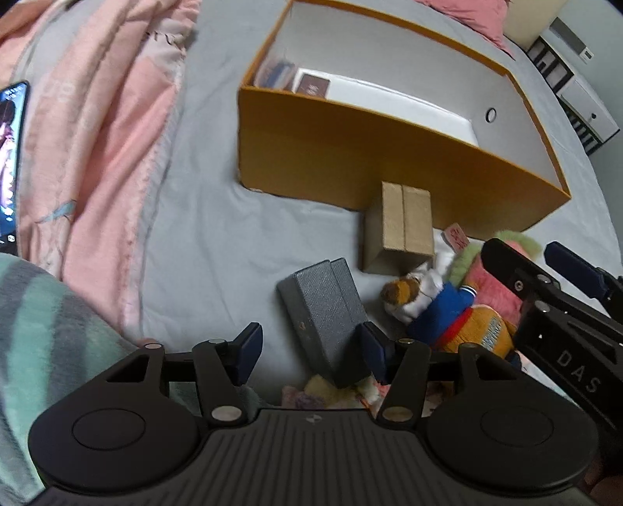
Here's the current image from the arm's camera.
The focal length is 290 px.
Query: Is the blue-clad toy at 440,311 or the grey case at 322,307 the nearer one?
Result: The grey case.
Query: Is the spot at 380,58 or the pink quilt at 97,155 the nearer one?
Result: The pink quilt at 97,155.
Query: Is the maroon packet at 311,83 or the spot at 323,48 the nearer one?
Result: The maroon packet at 311,83.
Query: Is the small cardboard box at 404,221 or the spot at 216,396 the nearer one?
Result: The spot at 216,396.
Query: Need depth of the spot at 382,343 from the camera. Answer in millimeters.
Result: About 111 millimeters.
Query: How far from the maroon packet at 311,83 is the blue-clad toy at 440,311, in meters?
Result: About 0.199 meters.
